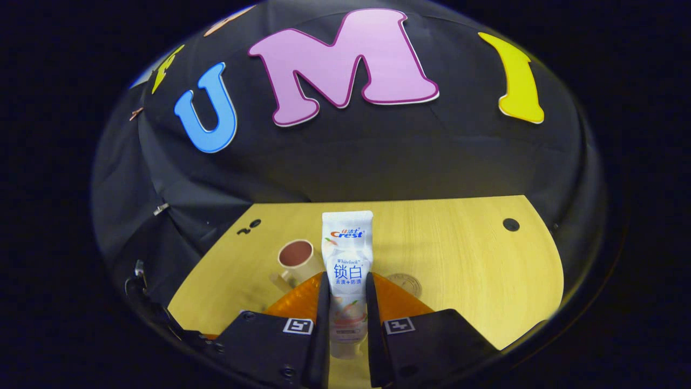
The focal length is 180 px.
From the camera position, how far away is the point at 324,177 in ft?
1.661

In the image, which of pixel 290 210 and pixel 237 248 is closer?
pixel 237 248

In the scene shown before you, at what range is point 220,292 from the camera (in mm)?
334

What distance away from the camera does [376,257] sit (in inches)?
15.04

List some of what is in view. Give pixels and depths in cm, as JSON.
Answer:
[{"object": "toothpaste", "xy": [346, 254], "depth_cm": 13.2}]

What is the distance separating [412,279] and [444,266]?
0.257 feet

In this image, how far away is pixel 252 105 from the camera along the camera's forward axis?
1.062ft

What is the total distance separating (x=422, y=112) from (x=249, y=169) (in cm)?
54.2

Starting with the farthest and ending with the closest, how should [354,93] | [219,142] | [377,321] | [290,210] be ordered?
[290,210]
[219,142]
[354,93]
[377,321]

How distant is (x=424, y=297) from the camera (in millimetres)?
257

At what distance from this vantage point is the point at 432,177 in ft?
1.394

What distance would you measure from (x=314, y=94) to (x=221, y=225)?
2.748 feet

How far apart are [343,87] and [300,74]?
0.097 m

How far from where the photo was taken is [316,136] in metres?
0.388

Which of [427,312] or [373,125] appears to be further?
[373,125]

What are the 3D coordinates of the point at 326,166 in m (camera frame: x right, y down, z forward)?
(-0.053, -0.101, 0.468)

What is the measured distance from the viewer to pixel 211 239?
716mm

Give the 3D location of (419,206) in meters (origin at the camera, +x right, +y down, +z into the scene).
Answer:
(0.228, 0.024, 0.504)
